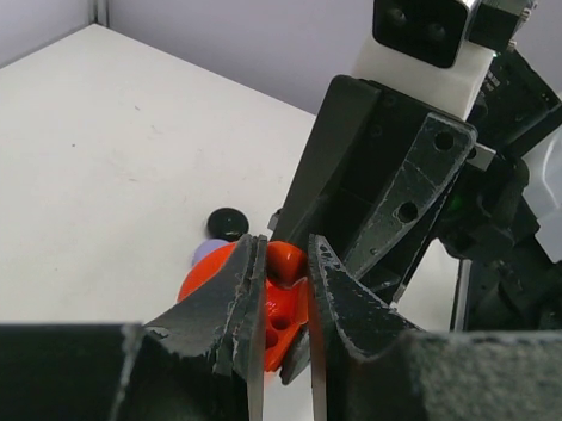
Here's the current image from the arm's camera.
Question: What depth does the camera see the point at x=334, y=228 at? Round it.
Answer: 23 cm

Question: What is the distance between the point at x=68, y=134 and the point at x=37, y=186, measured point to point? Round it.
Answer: 10 cm

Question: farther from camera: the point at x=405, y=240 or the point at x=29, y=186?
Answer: the point at x=29, y=186

